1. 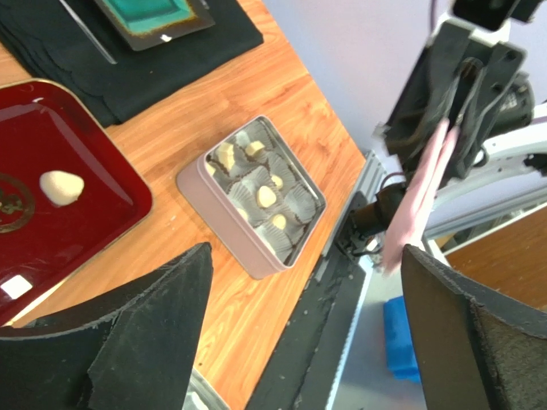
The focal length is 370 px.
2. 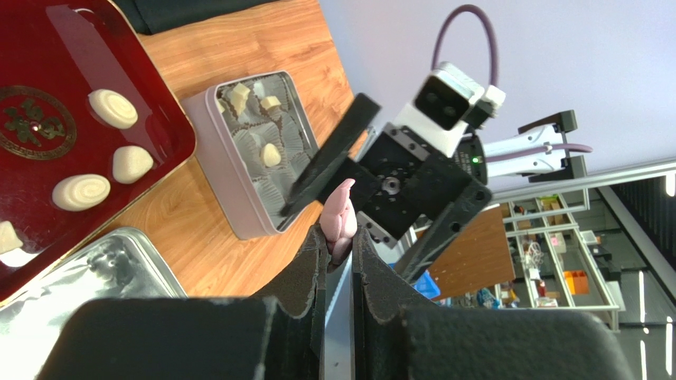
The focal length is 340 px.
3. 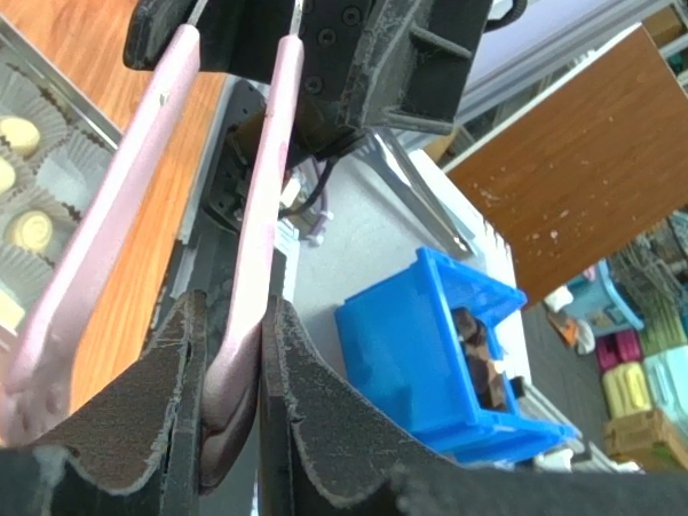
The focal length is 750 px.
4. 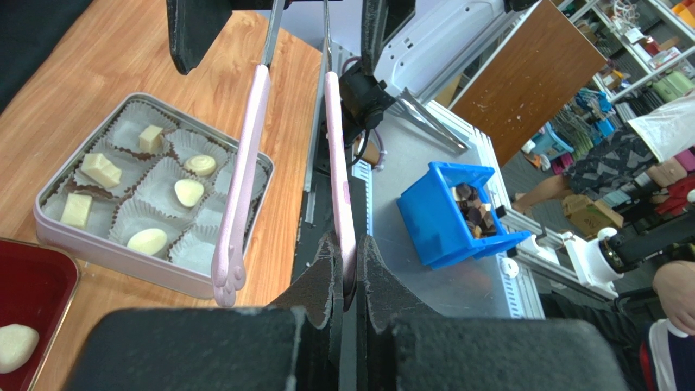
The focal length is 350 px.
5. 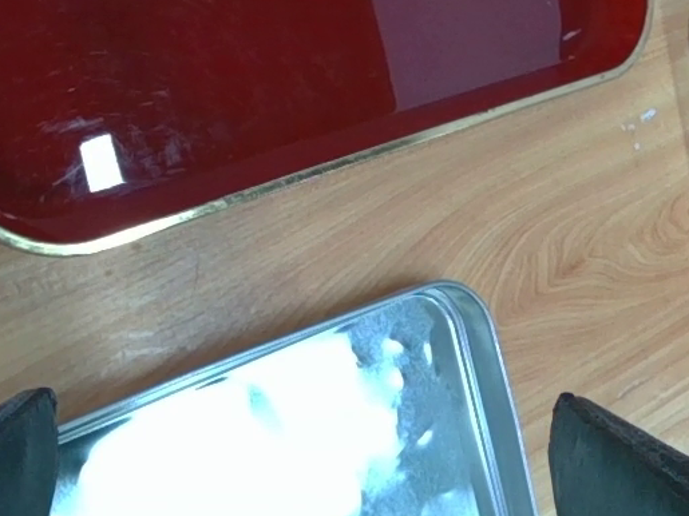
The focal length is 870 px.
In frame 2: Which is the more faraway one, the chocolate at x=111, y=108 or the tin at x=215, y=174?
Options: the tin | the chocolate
the tin
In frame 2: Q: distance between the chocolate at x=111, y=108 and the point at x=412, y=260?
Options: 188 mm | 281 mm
281 mm
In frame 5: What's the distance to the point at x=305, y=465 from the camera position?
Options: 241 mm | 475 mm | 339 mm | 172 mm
241 mm
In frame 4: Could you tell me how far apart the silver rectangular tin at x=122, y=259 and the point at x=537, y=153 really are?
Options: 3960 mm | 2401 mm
3960 mm
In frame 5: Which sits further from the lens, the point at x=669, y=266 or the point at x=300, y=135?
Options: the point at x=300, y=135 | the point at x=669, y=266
the point at x=669, y=266
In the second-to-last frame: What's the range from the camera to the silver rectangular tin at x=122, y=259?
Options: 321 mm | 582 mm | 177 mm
321 mm
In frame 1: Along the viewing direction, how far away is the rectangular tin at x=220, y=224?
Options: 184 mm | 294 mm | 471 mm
471 mm
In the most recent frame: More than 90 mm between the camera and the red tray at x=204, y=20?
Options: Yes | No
Yes
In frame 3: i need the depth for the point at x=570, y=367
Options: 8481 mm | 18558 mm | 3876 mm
3876 mm
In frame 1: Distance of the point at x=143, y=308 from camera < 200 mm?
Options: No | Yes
Yes
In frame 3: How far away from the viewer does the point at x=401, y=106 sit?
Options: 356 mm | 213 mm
213 mm
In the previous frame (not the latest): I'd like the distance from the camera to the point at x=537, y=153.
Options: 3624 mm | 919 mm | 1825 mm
3624 mm
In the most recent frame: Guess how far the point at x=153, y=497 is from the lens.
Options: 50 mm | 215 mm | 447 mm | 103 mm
215 mm
